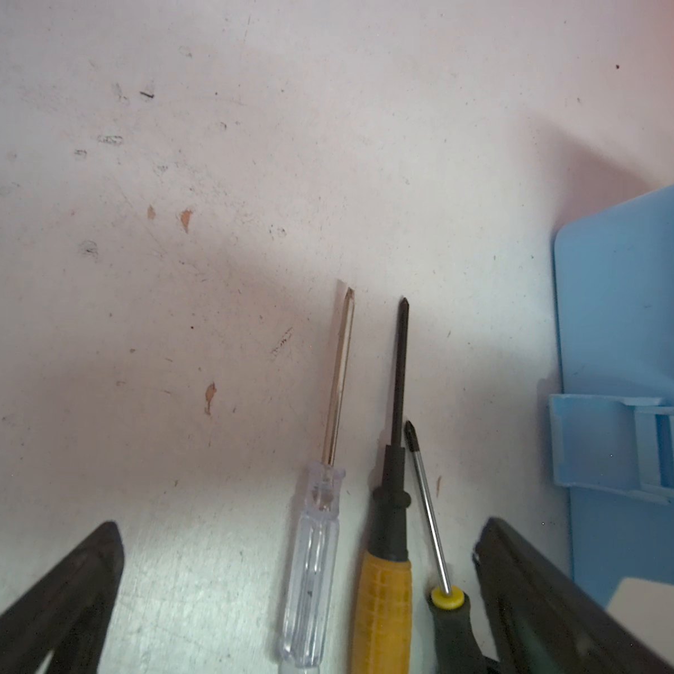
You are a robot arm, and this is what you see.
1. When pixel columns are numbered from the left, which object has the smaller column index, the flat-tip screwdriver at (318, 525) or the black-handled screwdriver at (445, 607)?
The flat-tip screwdriver
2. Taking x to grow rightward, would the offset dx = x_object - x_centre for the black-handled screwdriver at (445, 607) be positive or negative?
Positive
